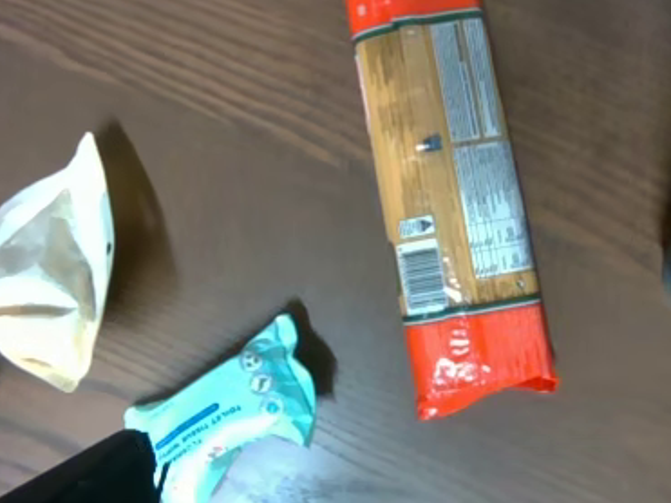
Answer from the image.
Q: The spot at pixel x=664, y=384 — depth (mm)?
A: 365 mm.
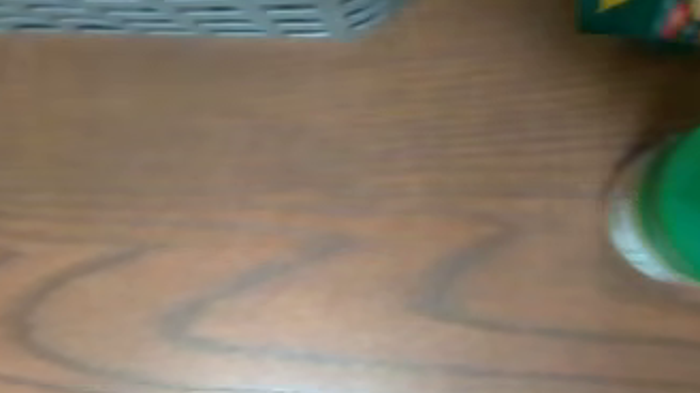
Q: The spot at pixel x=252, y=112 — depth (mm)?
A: 381 mm.
